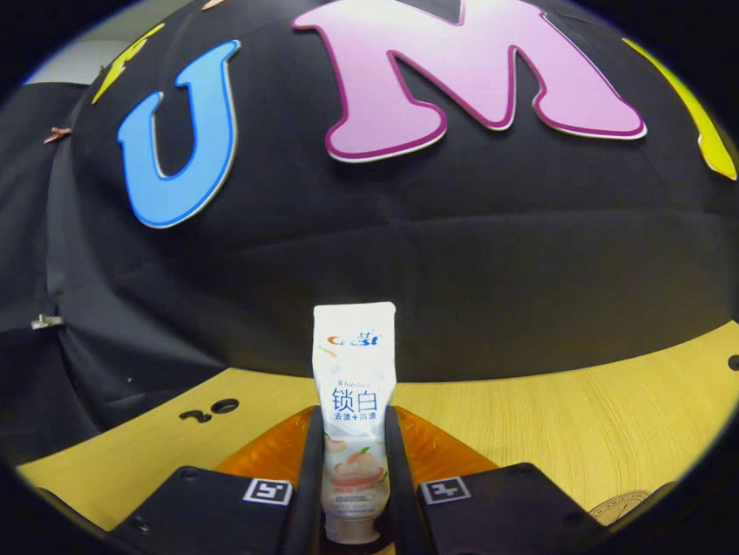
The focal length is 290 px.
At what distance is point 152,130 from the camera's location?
0.906ft

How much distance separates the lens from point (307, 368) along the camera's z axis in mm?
437

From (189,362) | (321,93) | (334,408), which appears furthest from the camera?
(189,362)

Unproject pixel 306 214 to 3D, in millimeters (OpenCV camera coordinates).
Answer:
(-68, -79, 293)

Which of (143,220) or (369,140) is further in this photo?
(143,220)

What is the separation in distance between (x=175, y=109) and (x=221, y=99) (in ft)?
0.328

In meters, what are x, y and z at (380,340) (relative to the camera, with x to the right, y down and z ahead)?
(0.006, 0.037, 0.140)

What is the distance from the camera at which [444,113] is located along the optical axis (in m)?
0.216

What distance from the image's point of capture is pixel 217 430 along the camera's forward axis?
302 mm

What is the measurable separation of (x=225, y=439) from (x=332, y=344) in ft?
1.016

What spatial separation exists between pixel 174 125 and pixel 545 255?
1.683 feet

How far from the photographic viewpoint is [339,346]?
137 millimetres

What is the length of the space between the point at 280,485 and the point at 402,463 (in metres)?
0.045

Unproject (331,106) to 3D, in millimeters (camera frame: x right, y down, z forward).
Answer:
(-35, -200, 237)

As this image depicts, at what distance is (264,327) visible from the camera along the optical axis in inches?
16.07

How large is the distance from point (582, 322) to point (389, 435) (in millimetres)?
298

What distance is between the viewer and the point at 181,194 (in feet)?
1.008

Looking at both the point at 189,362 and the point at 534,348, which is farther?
the point at 189,362

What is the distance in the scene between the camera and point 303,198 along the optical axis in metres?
0.286

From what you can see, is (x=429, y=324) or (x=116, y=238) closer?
(x=429, y=324)

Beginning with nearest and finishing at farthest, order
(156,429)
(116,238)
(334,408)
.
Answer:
(334,408) < (156,429) < (116,238)

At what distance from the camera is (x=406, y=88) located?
0.212 m

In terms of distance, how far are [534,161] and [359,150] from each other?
0.171m
